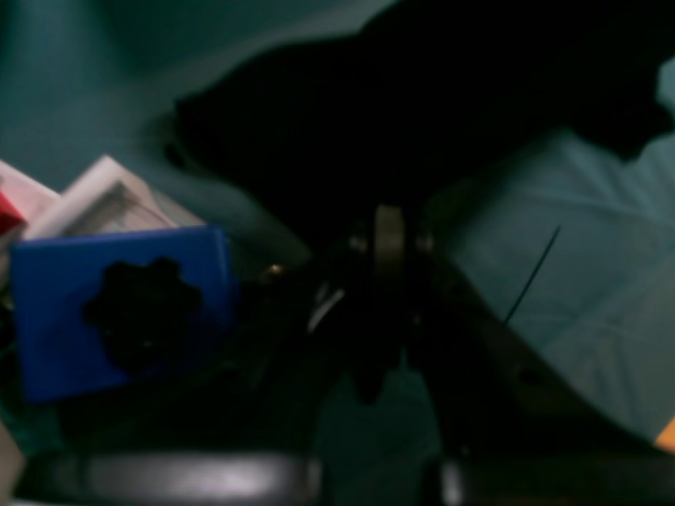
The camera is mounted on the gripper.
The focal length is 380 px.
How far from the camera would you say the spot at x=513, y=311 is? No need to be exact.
371 mm
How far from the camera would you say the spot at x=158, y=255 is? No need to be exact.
272 mm
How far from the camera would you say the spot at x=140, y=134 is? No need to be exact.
322 mm
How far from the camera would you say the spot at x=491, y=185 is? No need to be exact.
383 mm
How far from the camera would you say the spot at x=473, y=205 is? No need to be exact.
376 mm
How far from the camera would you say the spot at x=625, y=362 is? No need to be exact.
391 mm
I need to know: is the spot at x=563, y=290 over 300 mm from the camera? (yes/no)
yes
